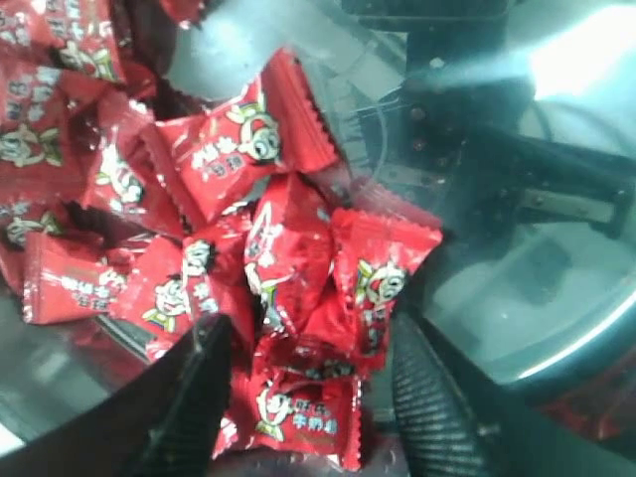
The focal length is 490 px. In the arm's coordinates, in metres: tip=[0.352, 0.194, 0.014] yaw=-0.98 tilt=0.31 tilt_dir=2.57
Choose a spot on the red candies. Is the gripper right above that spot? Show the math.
Red candies: at (269, 248)
Spot straight below the gripper: (315, 346)
Offset right in the image: about -0.012 m
Offset up in the image: about 0.023 m
Image right, in the arm's axes = (cos(yaw), sin(yaw)) = (cos(-0.98), sin(-0.98)) = (0.557, -0.830)
Image up, in the arm's axes = (-sin(yaw), cos(yaw)) = (0.830, 0.557)
Move = offset right * image right + offset up * image up = -0.012 * (0.557, -0.830) + 0.023 * (0.830, 0.557) = (0.012, 0.023) m
New position = tip + move = (0.352, 0.194) + (0.012, 0.023) = (0.364, 0.217) m
Distance to move = sqrt(0.012^2 + 0.023^2) = 0.026 m
Lined up (within 0.02 m)? 0.026 >= 0.02, so no
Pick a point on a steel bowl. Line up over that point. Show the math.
Steel bowl: at (497, 294)
Spot straight below the gripper: (315, 346)
Offset right in the image: about 0.043 m
Offset up in the image: about 0.006 m
Image right, in the arm's axes = (cos(yaw), sin(yaw)) = (cos(-0.98), sin(-0.98)) = (0.557, -0.830)
Image up, in the arm's axes = (-sin(yaw), cos(yaw)) = (0.830, 0.557)
Move = offset right * image right + offset up * image up = 0.043 * (0.557, -0.830) + 0.006 * (0.830, 0.557) = (0.029, -0.032) m
New position = tip + move = (0.352, 0.194) + (0.029, -0.032) = (0.381, 0.162) m
Distance to move = sqrt(0.029^2 + (-0.032)^2) = 0.043 m
Lined up already (within 0.02 m)? 0.043 >= 0.02, so no
